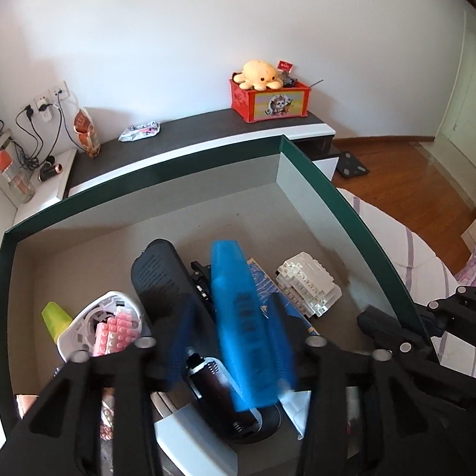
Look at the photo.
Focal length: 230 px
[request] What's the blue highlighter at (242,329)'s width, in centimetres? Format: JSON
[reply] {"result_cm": 2.5}
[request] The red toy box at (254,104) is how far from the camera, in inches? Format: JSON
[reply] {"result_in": 32.6}
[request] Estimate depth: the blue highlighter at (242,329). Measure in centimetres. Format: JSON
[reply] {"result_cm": 10.1}
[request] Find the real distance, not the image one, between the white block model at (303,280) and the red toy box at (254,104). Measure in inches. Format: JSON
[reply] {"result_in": 36.3}
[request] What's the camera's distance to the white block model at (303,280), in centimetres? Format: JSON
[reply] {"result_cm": 13.3}
